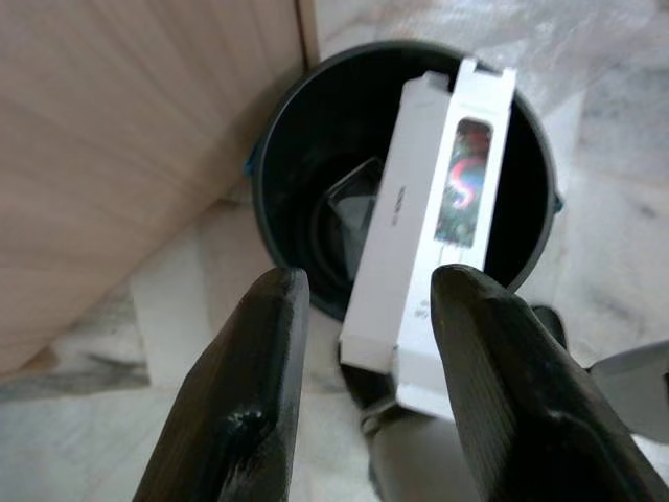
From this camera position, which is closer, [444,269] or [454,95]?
[444,269]

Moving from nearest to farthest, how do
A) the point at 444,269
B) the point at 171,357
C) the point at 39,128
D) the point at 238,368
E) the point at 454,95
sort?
the point at 238,368 < the point at 444,269 < the point at 39,128 < the point at 454,95 < the point at 171,357

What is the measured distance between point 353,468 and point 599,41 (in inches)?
32.05

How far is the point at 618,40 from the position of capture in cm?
72.4

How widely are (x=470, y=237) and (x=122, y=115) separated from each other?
1.045 feet

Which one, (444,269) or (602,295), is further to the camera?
(602,295)

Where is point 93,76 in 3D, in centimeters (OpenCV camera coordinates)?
(-17.5, -12.5, 30.1)

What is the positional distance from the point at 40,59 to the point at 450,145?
12.71 inches

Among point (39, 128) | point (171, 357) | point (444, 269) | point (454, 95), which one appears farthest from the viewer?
point (171, 357)

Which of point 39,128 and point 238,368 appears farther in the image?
point 39,128

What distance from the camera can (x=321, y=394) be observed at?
2.153 feet

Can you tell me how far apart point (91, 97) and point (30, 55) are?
61 millimetres

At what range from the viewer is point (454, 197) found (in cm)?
38.8

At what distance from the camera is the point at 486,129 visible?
40.3cm

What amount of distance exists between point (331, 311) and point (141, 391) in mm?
433

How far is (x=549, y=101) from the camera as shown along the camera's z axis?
0.711 meters

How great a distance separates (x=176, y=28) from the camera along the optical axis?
0.324 metres

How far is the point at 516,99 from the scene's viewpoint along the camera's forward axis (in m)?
0.437

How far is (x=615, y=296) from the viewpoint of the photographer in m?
0.673

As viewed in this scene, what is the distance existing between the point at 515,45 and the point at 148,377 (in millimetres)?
817

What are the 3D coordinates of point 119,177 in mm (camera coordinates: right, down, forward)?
(-218, -75, 421)

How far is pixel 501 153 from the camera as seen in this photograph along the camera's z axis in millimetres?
400

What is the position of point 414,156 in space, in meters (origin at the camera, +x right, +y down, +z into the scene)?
(0.074, -0.092, 0.408)
